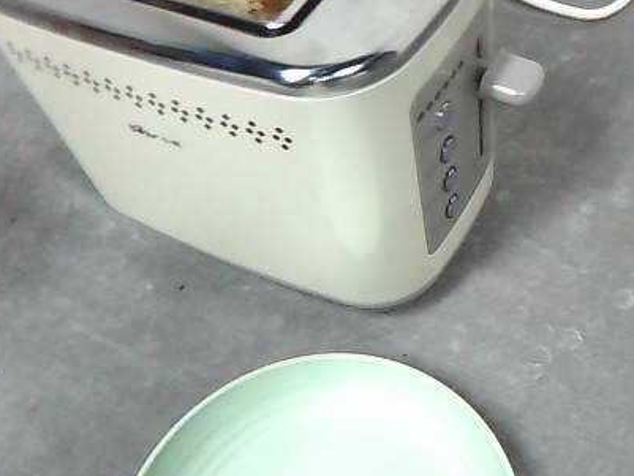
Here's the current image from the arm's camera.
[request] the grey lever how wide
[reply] 2.8 centimetres
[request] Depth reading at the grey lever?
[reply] 35.1 centimetres
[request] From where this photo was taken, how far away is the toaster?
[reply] 30.7 centimetres
